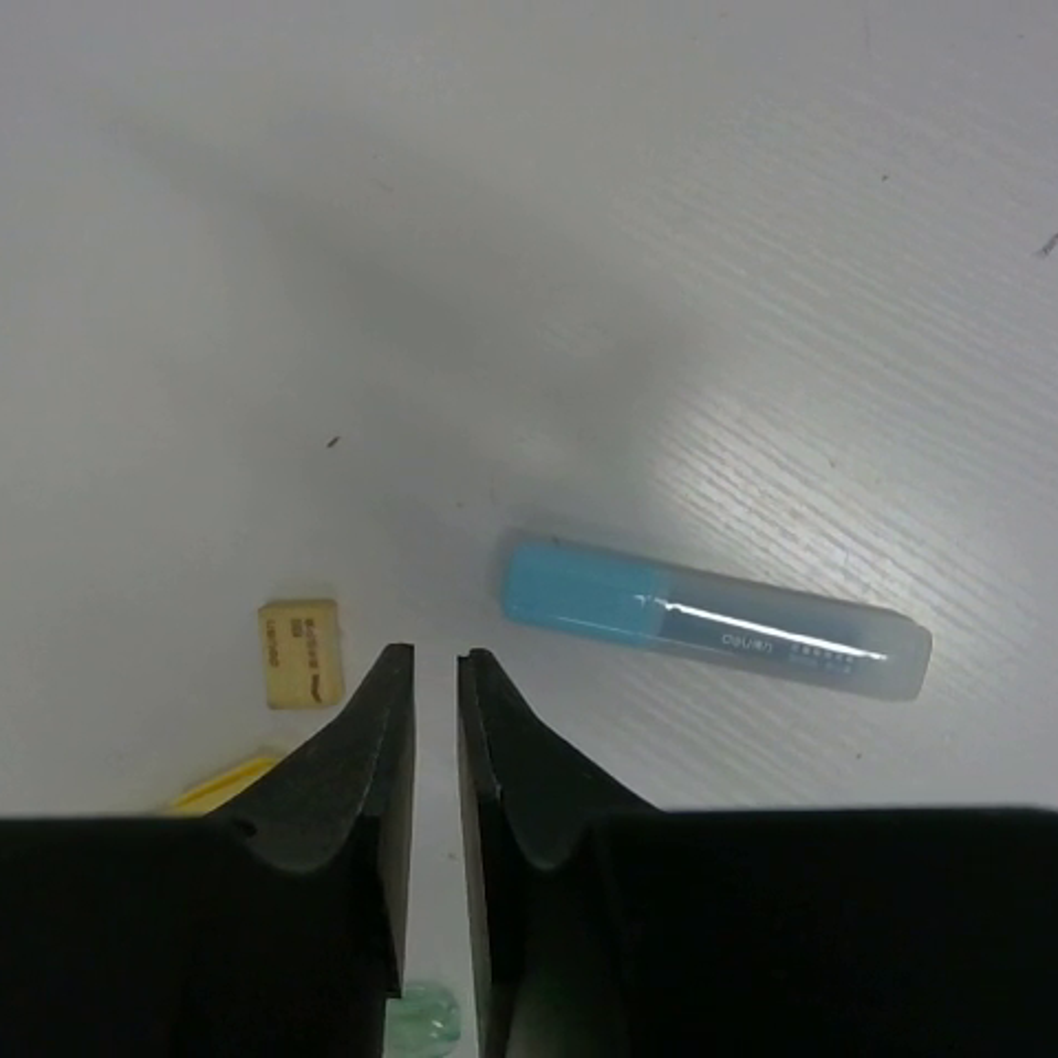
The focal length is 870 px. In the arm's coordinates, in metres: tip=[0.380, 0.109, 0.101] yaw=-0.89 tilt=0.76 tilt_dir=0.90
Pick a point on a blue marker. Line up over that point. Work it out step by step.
Blue marker: at (589, 594)
Going straight down, the gripper lands at: (508, 575)
Offset right in the picture ≈ 0.023 m
Offset up in the picture ≈ -0.005 m
Picture right, in the arm's axes = (cos(yaw), sin(yaw)) = (cos(-0.89), sin(-0.89)) = (0.629, -0.777)
Picture up, in the arm's axes = (-sin(yaw), cos(yaw)) = (0.777, 0.629)
Move = offset right × picture right + offset up × picture up = 0.023 × (0.629, -0.777) + (-0.005) × (0.777, 0.629) = (0.011, -0.021) m
Target = tip + move = (0.380, 0.109) + (0.011, -0.021) = (0.391, 0.088) m
Distance to move = √(0.011² + (-0.021)²) = 0.024 m
Lined up to begin with (within 0.02 m)? 0.024 ≥ 0.02, so no
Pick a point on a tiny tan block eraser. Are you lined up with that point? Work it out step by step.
Tiny tan block eraser: at (298, 629)
Going straight down, the gripper lands at: (508, 575)
Offset right in the picture ≈ -0.065 m
Offset up in the picture ≈ -0.020 m
Picture right, in the arm's axes = (cos(yaw), sin(yaw)) = (cos(-0.89), sin(-0.89)) = (0.629, -0.777)
Picture up, in the arm's axes = (-sin(yaw), cos(yaw)) = (0.777, 0.629)
Move = offset right × picture right + offset up × picture up = -0.065 × (0.629, -0.777) + (-0.020) × (0.777, 0.629) = (-0.056, 0.038) m
Target = tip + move = (0.380, 0.109) + (-0.056, 0.038) = (0.324, 0.147) m
Distance to move = √((-0.056)² + 0.038²) = 0.068 m
Lined up (within 0.02 m)? 0.068 ≥ 0.02, so no
